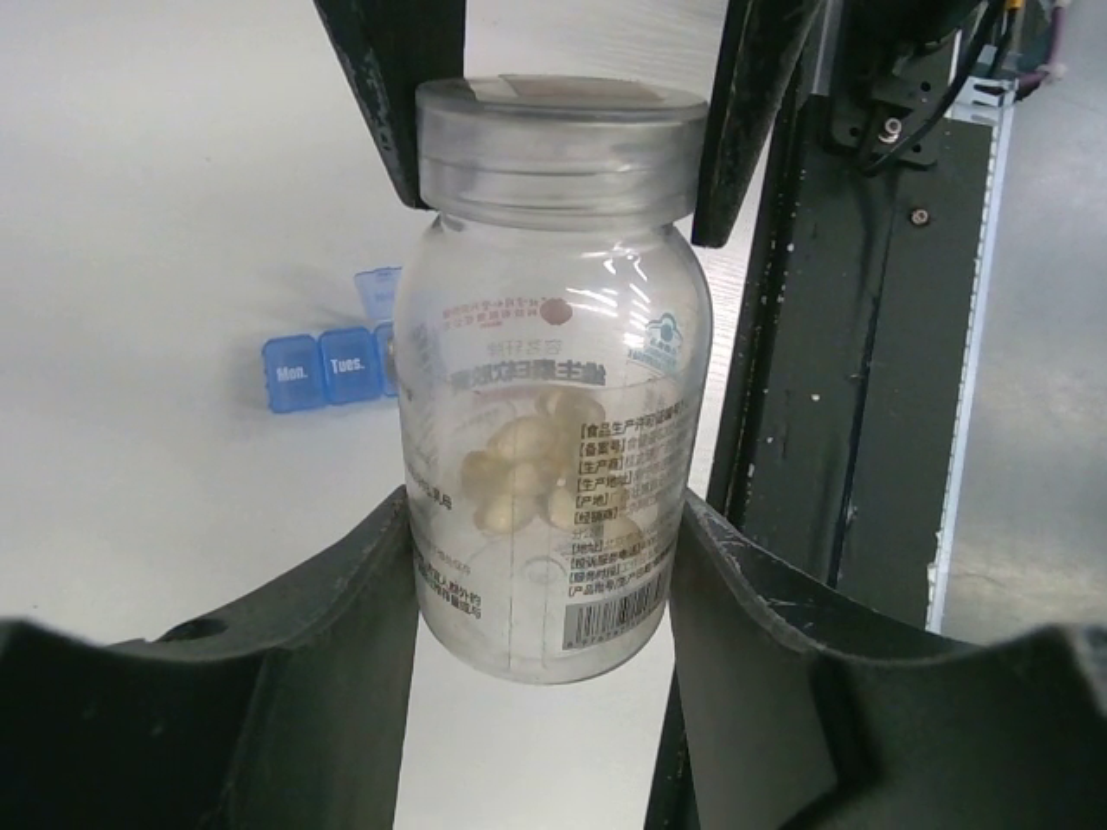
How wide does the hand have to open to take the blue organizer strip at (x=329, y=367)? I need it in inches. Roughly 1.0 inches
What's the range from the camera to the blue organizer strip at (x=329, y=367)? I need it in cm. Roughly 35.0 centimetres
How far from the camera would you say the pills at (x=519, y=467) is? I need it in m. Roughly 0.100 metres
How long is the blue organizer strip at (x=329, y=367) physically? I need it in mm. Roughly 38 millimetres
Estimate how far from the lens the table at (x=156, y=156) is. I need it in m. Roughly 0.371 metres
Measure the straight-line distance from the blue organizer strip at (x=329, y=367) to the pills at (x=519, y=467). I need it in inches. Roughly 10.9 inches
